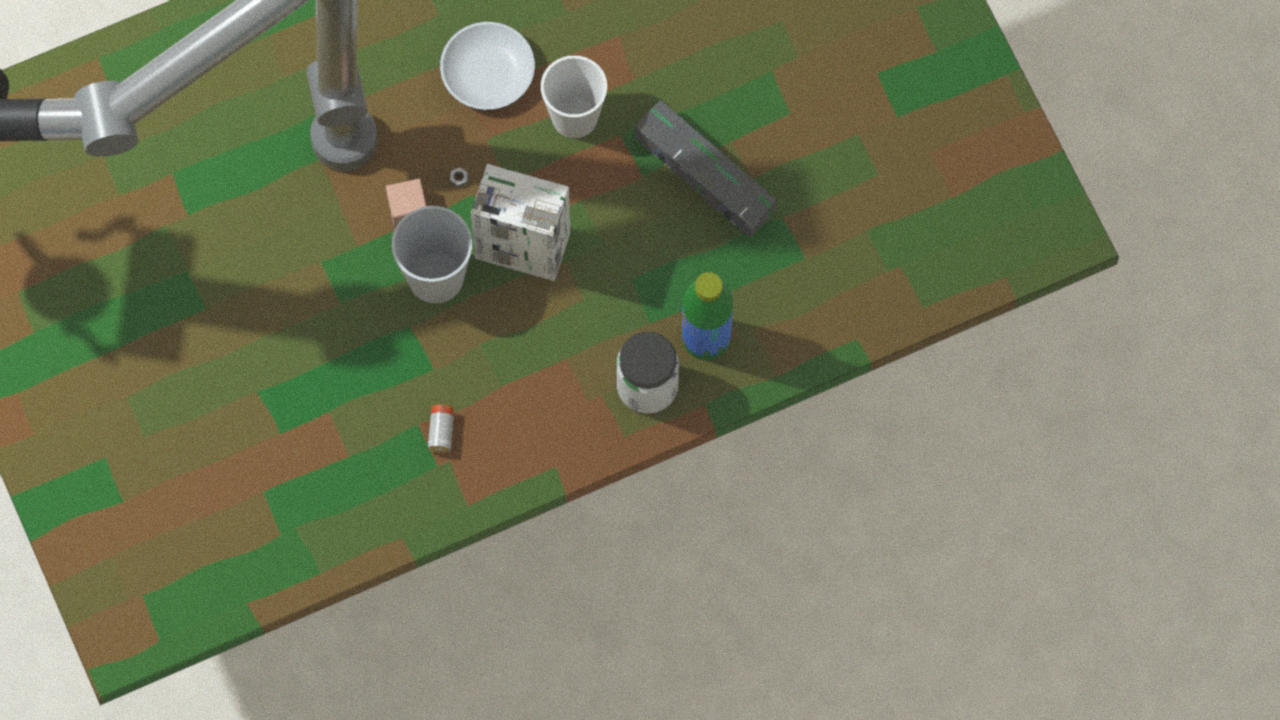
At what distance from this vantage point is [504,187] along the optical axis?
17.382 feet

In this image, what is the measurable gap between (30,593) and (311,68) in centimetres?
110.9

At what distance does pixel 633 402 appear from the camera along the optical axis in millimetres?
5340

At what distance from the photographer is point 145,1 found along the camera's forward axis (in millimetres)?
6393

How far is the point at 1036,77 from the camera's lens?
250.39 inches

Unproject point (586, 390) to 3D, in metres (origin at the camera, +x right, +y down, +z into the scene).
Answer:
(-0.061, 0.035, 5.380)

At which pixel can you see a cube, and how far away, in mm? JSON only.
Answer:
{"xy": [404, 199], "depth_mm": 5412}

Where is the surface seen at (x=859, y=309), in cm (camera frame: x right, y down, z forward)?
(25.4, -5.8, 541.3)

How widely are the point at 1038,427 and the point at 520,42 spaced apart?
1.072 m

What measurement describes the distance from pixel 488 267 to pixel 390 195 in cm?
14.1

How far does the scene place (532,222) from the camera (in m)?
5.284

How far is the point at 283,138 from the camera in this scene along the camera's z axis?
548.0cm

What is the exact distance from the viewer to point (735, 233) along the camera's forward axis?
5.443 metres

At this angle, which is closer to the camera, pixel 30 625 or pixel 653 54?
pixel 653 54

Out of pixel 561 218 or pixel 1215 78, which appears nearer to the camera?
pixel 561 218

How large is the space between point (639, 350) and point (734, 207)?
23.3 cm

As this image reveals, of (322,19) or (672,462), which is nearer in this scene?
(322,19)

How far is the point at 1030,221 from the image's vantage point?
214.50 inches
